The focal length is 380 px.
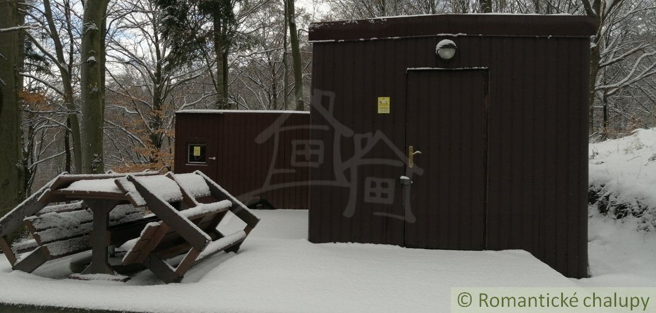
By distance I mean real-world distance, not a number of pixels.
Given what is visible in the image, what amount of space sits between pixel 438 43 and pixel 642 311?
334 cm

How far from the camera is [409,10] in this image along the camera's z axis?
1909 centimetres

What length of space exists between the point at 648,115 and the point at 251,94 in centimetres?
2450

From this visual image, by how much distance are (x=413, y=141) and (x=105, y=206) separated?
342 cm

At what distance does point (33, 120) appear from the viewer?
15.3 m

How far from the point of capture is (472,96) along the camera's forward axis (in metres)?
4.64

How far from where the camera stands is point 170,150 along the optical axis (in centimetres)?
1700

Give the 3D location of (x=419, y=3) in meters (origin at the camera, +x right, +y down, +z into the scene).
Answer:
(4.30, -7.25, 18.02)

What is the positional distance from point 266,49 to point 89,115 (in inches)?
501

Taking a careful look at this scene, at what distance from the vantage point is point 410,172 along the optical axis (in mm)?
4715

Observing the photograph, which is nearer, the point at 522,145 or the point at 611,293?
the point at 611,293

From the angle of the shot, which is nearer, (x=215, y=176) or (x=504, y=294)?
(x=504, y=294)

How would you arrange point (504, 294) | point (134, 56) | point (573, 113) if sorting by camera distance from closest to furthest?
point (504, 294)
point (573, 113)
point (134, 56)

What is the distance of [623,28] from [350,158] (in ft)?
63.5

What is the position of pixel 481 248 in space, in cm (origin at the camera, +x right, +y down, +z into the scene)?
(184, 110, 457)

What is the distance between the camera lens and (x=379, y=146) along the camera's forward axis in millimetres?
4777

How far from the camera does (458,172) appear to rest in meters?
4.65

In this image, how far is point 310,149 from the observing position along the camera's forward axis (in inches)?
193

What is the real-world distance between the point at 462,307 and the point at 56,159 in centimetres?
3495

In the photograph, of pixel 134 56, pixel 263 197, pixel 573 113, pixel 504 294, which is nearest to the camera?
pixel 504 294

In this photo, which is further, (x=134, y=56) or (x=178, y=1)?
(x=134, y=56)

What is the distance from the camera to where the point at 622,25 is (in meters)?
17.5

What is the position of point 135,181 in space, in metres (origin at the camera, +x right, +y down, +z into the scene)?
(-1.72, 0.22, 3.42)
